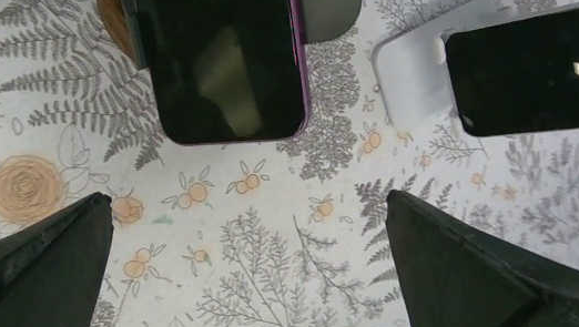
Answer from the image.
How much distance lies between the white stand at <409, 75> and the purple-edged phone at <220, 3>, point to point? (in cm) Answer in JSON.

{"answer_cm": 19.0}

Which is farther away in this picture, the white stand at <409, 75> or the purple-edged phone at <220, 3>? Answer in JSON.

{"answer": "white stand"}

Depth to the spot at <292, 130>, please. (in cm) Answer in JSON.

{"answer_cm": 19.6}

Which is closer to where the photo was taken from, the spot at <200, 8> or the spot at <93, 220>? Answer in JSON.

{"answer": "spot at <93, 220>"}

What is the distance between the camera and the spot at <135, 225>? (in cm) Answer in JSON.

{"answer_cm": 28.6}

